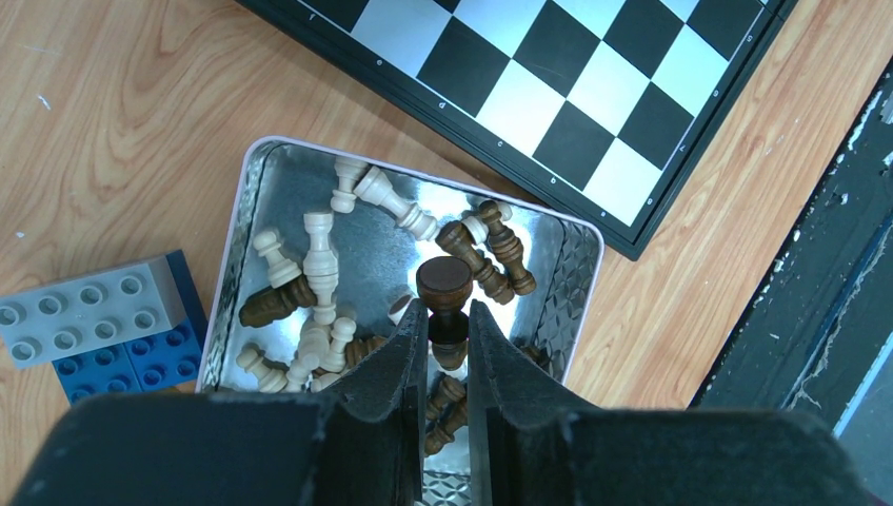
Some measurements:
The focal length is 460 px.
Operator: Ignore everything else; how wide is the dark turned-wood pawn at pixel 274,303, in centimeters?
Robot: about 1.8 cm
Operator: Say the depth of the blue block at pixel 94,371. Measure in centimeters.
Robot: about 21.5 cm
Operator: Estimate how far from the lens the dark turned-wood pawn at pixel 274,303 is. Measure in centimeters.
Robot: about 22.8 cm
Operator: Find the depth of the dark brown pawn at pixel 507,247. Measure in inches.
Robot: about 9.5 in
